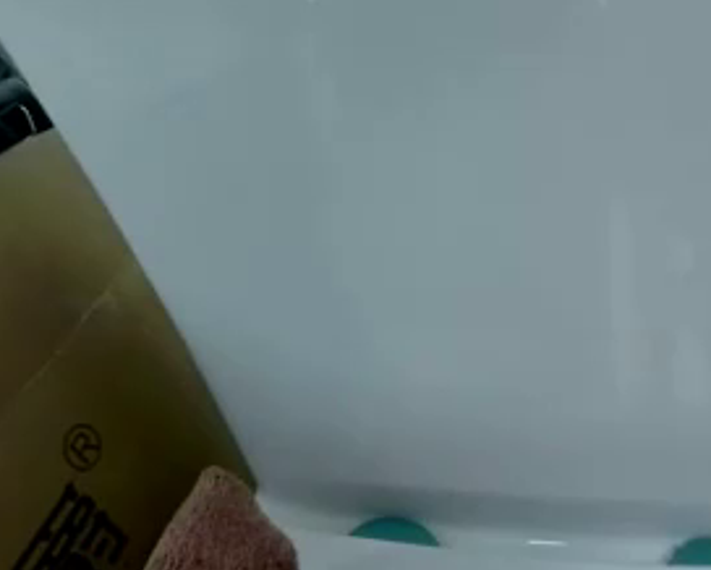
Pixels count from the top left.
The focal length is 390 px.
### How much extra depth does the spot at pixel [11, 317] have over the spot at pixel [267, 207] in metres?
0.039 m

### Looking at this photo, would you say the reddish-brown cloth at [205, 568] is nearer to the camera than the spot at pixel [409, 430]?
yes

### Work out which of the spot at pixel [69, 560] and the spot at pixel [385, 192] is closer to the camera.
the spot at pixel [385, 192]

